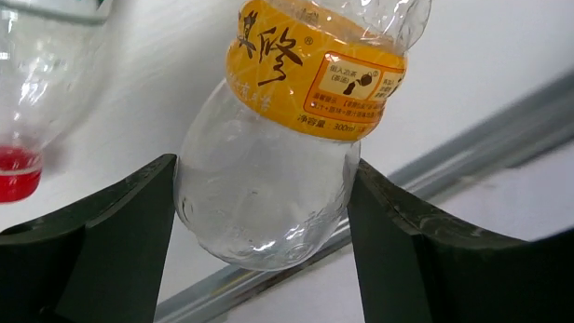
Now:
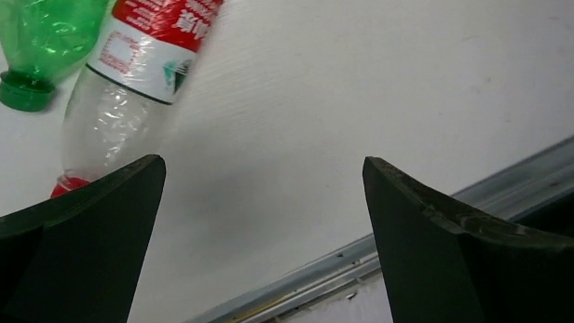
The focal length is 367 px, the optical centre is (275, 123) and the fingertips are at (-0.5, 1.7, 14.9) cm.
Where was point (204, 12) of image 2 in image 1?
out of view
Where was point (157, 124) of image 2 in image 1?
[84, 57]
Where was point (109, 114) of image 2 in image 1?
[1, 53]
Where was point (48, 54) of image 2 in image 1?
out of view
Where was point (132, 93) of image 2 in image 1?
[22, 14]
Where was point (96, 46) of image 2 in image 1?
out of view
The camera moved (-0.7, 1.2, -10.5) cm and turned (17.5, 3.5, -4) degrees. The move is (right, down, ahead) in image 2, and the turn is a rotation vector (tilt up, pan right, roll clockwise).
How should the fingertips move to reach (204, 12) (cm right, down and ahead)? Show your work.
In image 1: out of view, so can't triangulate
Depth by eye: about 24.0 cm
Right of the camera = (x - centre x) * depth / focal length = (204 - 275) * 24.0 / 367 = -4.6 cm
Down from the camera = (y - centre y) * depth / focal length = (12 - 123) * 24.0 / 367 = -7.3 cm
Offset = (right, down, depth) - fingertips = (-4.6, -7.3, 24.0) - (-0.5, 1.7, 14.9) = (-4.1, -9.0, 9.1) cm
Between the fingers? no
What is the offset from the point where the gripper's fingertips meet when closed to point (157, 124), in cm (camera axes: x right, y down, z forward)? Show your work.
In image 1: (84, 57)
Lens distortion: small
With the camera's turn undone = (84, 57) rotated by (-17.5, -3.5, 4) degrees = (59, 155)
Disparity in x = 59 - 157 = -98 px
Pixels from centre = 59 - 275 = -216 px
Depth = (focal length * move right - pixels from centre * move ahead) / disparity = (367 * (-0.7) - (-216) * (-10.5)) / (-98) = (-256.9 - 2268) / (-98) = -2524.9 / (-98) = 25.8 cm
Right of the camera = (x - centre x) * depth / focal length = (157 - 275) * 25.8 / 367 = -8.3 cm
Down from the camera = (y - centre y) * depth / focal length = (124 - 123) * 25.8 / 367 = 0.1 cm
Offset = (right, down, depth) - fingertips = (-8.3, 0.1, 25.8) - (-0.5, 1.7, 14.9) = (-7.8, -1.6, 10.9) cm
Between the fingers? no
